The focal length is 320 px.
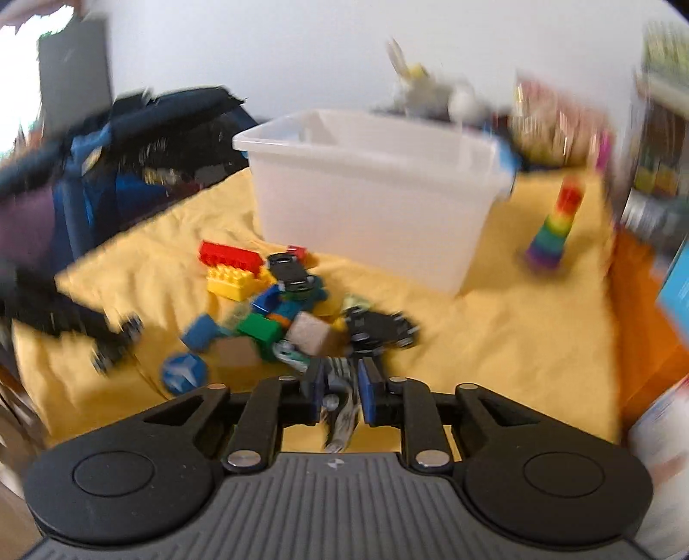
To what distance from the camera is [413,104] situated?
24.05 inches

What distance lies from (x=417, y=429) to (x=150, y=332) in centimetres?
26.4

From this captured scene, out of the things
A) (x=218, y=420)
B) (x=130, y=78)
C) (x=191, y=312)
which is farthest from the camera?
(x=130, y=78)

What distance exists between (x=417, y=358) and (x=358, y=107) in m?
0.800

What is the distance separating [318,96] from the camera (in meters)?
0.845

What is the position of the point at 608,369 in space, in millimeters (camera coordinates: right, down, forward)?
(256, 75, 224)

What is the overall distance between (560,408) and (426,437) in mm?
225

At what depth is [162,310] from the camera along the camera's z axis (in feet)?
0.910

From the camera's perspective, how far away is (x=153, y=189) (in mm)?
759

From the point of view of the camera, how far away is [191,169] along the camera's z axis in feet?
3.115

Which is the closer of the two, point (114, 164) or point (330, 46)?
point (114, 164)

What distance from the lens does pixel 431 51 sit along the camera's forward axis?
601 millimetres

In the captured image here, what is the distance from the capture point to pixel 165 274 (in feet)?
1.046

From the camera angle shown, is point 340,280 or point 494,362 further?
point 340,280

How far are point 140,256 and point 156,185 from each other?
0.567 m

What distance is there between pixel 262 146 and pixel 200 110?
0.466 metres

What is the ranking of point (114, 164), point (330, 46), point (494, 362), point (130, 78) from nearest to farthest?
point (494, 362)
point (114, 164)
point (330, 46)
point (130, 78)

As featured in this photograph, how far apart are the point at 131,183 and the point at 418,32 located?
33.12 inches

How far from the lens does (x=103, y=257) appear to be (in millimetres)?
339

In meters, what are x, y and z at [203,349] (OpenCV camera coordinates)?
(-0.115, 0.048, 0.246)

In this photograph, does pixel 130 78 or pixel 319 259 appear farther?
pixel 130 78

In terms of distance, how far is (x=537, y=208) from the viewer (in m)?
0.414

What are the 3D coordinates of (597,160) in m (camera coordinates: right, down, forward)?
(0.431, -0.221, 0.381)
